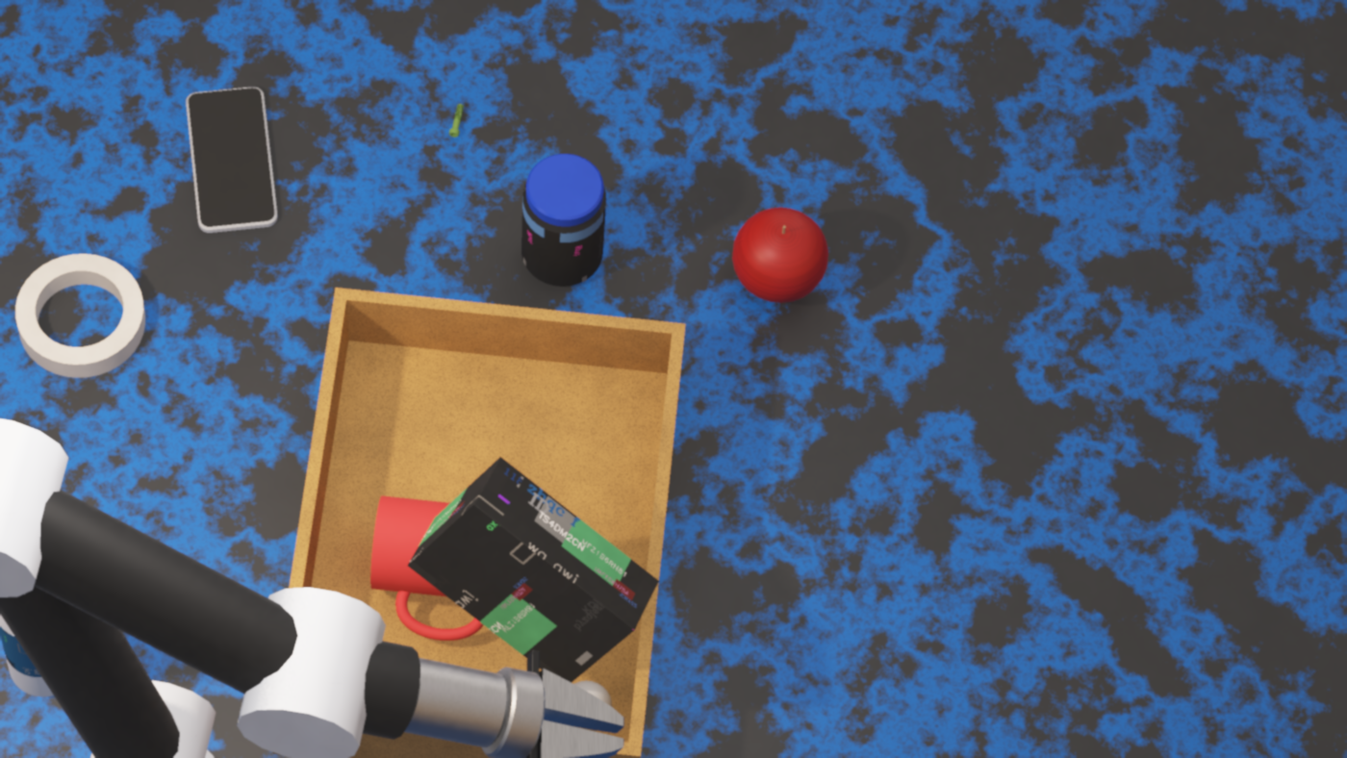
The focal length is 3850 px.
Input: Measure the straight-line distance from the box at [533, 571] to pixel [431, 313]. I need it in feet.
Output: Around 1.0 feet
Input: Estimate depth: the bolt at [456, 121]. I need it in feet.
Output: Around 11.3 feet
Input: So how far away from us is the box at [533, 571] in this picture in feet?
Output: Around 10.1 feet
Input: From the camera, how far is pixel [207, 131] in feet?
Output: Around 11.2 feet
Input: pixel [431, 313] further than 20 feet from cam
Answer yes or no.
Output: No
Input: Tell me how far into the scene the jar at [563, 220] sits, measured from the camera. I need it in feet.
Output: Around 10.8 feet
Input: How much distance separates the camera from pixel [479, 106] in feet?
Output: Around 11.4 feet
